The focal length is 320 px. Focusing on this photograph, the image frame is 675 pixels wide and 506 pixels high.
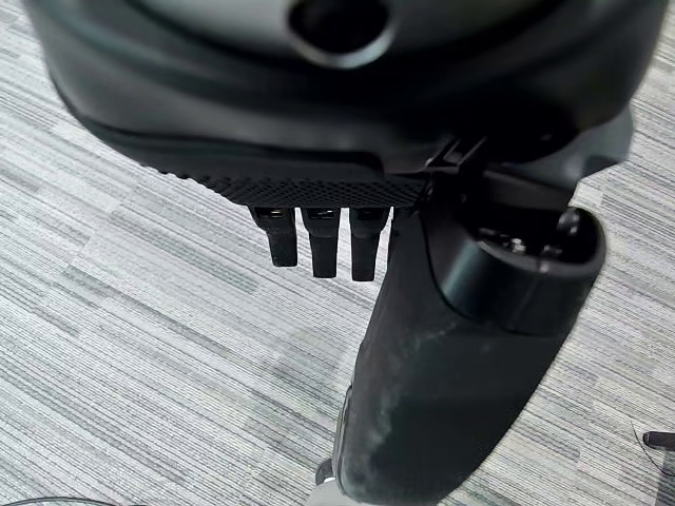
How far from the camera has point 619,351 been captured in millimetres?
567

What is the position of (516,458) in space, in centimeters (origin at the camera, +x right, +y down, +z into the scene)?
(25.9, 30.8, 50.8)

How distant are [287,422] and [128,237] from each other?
1.424ft

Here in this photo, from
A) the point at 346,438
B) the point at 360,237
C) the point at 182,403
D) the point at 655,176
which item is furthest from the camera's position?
the point at 655,176

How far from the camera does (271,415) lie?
19.97 inches

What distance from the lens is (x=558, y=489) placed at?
0.496 m

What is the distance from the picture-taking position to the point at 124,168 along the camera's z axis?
620mm

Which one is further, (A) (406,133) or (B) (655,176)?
(B) (655,176)

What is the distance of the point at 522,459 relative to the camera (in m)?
0.508

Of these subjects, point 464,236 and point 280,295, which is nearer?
point 464,236

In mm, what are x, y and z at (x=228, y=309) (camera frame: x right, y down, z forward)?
(-217, 78, 551)

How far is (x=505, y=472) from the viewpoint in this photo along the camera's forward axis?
19.70 inches

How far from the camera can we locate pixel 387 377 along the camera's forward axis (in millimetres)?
61

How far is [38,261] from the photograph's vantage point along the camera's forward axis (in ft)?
1.839

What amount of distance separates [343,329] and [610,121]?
1.716 feet

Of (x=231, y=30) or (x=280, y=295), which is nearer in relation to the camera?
(x=231, y=30)

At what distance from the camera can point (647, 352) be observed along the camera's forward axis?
0.568m

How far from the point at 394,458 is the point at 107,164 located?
30.50 inches

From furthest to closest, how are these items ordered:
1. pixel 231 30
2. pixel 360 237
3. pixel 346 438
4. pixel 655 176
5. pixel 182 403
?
1. pixel 655 176
2. pixel 182 403
3. pixel 360 237
4. pixel 346 438
5. pixel 231 30

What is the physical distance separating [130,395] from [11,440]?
19.3 cm

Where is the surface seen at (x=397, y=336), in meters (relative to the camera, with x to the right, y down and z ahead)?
(0.008, 0.013, 0.059)

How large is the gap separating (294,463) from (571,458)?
17.36 inches

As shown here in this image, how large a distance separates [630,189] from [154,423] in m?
1.001
